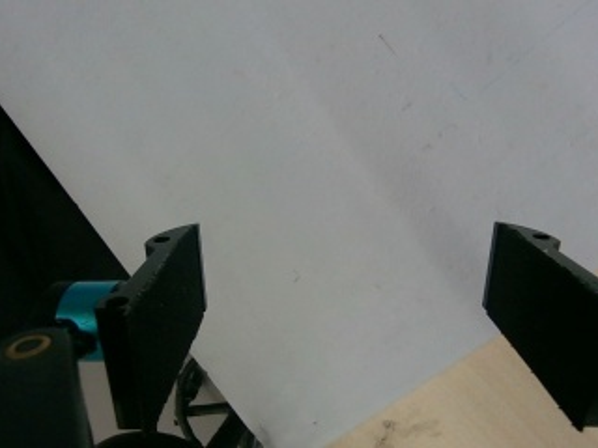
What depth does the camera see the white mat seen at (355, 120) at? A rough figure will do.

I'd say 25 cm.

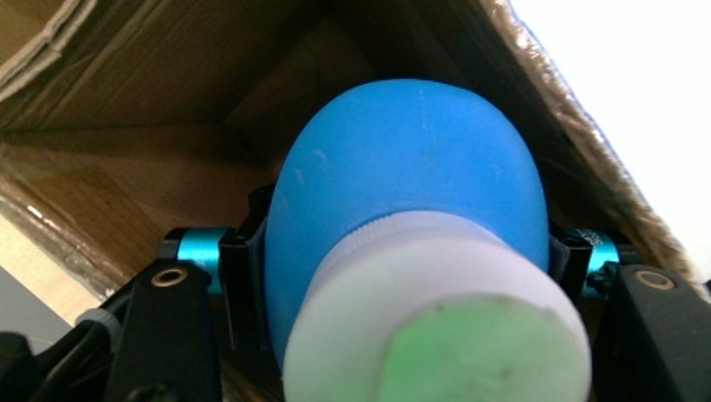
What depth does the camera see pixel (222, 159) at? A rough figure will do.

I'd say 18 cm.

